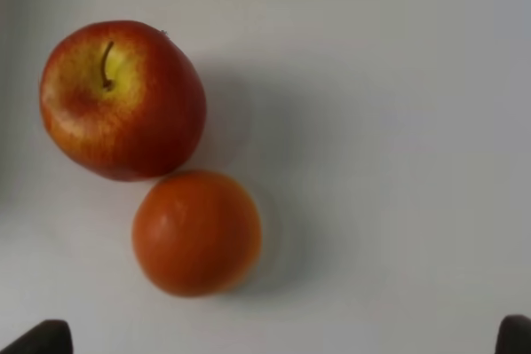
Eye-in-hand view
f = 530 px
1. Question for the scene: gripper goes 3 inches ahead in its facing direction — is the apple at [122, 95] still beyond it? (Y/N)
Y
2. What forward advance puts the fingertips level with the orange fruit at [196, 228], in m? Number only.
0.125
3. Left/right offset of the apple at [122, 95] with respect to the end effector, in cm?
left by 6.9
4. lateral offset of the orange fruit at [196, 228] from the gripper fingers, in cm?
left by 3.6
